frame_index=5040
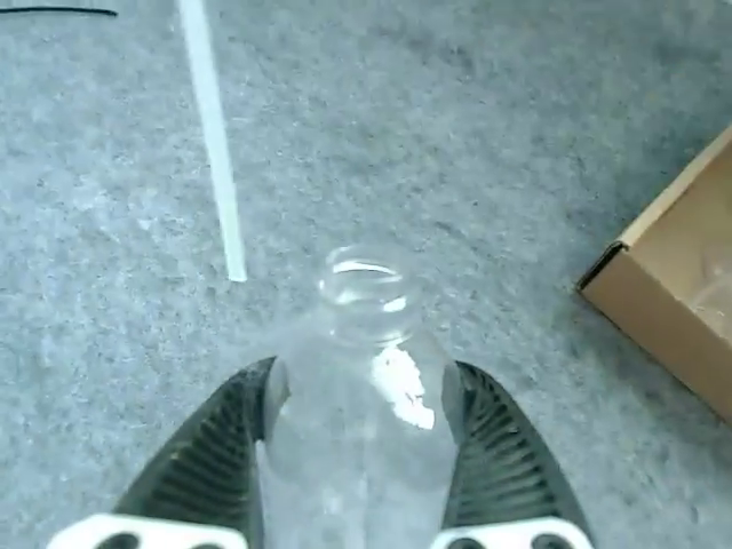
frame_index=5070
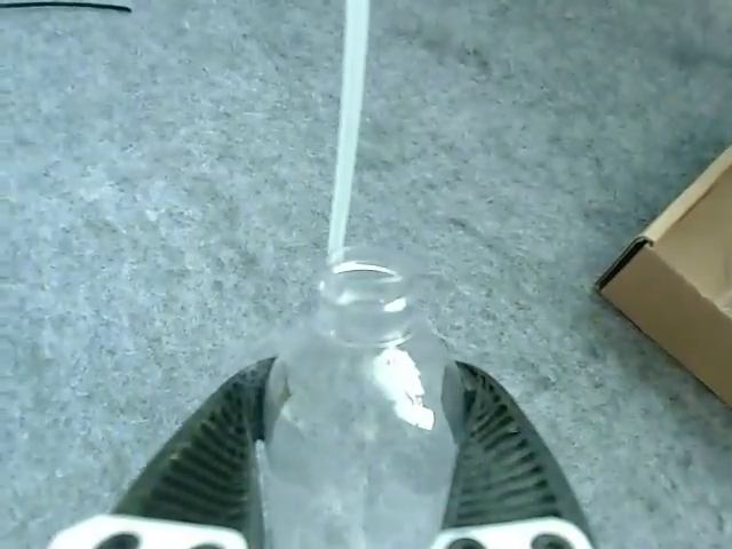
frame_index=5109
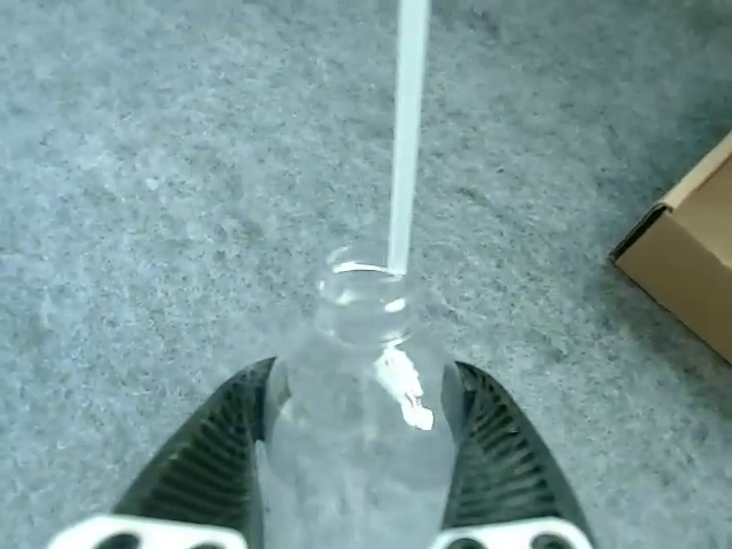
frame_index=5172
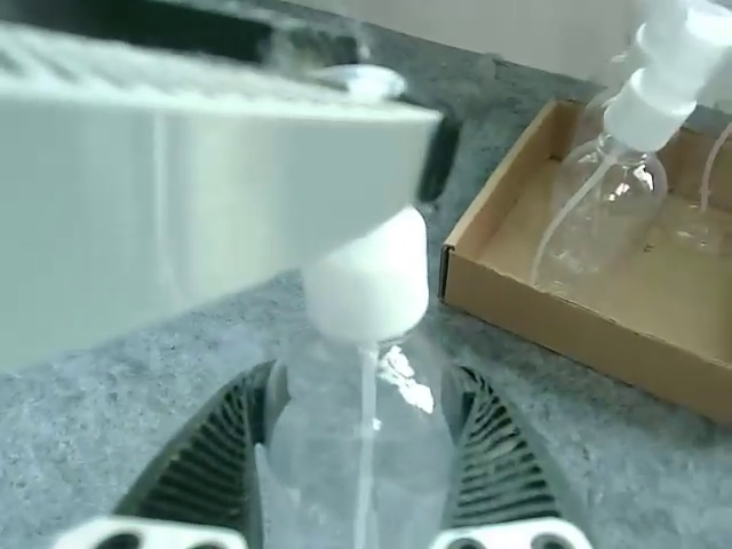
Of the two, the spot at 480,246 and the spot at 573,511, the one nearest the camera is the spot at 573,511.
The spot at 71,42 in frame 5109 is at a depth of 259mm.
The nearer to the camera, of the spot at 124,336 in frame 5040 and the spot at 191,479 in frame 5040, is the spot at 191,479 in frame 5040.
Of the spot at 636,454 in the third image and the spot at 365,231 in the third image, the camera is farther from the spot at 365,231 in the third image.
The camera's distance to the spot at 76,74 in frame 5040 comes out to 274mm.
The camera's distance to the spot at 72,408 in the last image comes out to 234mm.
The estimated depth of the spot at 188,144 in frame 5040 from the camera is 258mm.
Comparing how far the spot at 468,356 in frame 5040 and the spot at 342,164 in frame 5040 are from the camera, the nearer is the spot at 468,356 in frame 5040.
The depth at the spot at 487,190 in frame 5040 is 259mm.
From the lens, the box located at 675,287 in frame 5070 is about 192mm away.
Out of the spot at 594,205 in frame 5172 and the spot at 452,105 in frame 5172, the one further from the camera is the spot at 452,105 in frame 5172.
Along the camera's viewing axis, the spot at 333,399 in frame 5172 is 103mm out.
